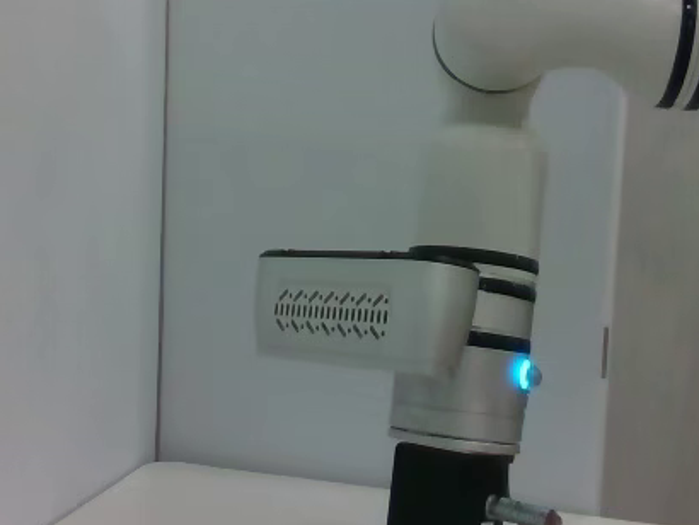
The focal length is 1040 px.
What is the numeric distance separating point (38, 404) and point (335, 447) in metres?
0.284

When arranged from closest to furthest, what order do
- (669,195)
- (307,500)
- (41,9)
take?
(41,9) → (307,500) → (669,195)

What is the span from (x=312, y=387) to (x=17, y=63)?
1.276 ft

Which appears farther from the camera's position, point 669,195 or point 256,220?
point 669,195

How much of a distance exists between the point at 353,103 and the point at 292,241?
0.435 feet

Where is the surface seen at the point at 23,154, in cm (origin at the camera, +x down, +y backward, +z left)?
(-7.4, -70.1, 22.3)

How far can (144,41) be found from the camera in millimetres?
877

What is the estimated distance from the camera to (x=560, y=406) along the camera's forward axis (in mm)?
884

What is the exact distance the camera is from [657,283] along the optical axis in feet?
6.056

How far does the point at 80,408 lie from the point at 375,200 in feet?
0.980

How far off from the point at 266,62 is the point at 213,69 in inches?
1.93

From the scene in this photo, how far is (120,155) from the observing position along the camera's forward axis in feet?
2.772

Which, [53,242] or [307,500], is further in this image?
[307,500]

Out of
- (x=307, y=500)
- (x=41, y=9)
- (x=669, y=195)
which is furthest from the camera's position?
(x=669, y=195)

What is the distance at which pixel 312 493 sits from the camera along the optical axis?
0.889 metres

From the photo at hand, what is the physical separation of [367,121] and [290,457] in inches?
12.10

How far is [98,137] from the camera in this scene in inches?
31.73

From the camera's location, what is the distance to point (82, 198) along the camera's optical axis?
78.8cm

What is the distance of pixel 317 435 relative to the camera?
3.042 ft

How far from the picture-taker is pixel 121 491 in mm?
864

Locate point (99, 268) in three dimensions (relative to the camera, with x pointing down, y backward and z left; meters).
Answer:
(0.005, -0.824, 0.200)

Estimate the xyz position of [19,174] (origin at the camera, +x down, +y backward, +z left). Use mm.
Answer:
(-60, -701, 225)
